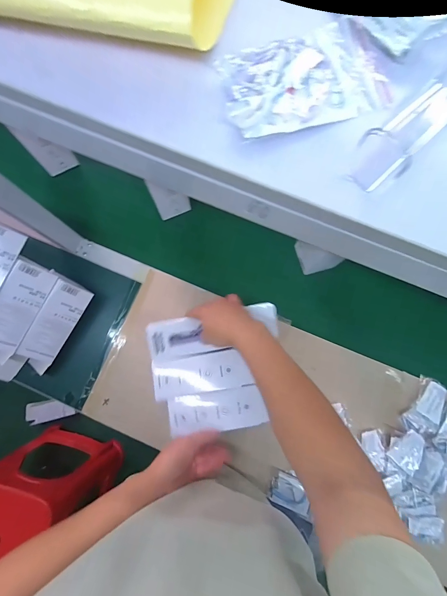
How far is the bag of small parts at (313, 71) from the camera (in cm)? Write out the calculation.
Endpoints: (225, 109), (371, 60)
True size ≈ 10.1 cm
Size in pixels = √((371 − 225)² + (109 − 60)²) = 154 px
Focal length ≈ 290 px
Depth = focal length × true size ÷ size in pixels = 290 × 10.1 ÷ 154 = 19.0 cm
